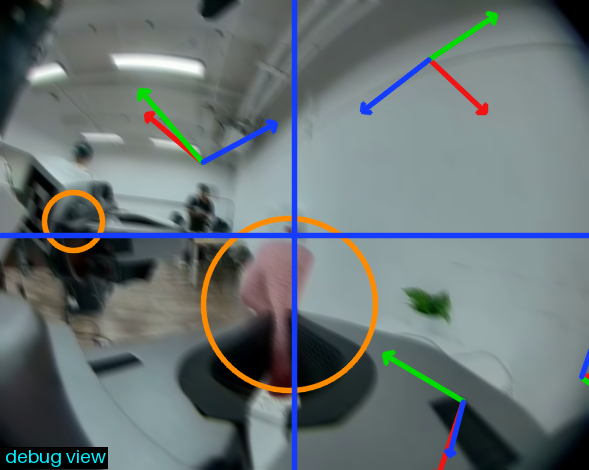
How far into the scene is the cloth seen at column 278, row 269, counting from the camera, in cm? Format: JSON {"value_cm": 12}
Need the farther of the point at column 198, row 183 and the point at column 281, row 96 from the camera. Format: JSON {"value": "point at column 198, row 183"}
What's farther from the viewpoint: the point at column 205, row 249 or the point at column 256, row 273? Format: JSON {"value": "point at column 205, row 249"}
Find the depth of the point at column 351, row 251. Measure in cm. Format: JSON {"value_cm": 97}
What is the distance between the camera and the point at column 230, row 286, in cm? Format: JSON {"value_cm": 248}
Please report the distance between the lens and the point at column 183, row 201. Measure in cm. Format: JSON {"value_cm": 428}
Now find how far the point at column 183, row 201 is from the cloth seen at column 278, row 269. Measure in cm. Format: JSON {"value_cm": 558}
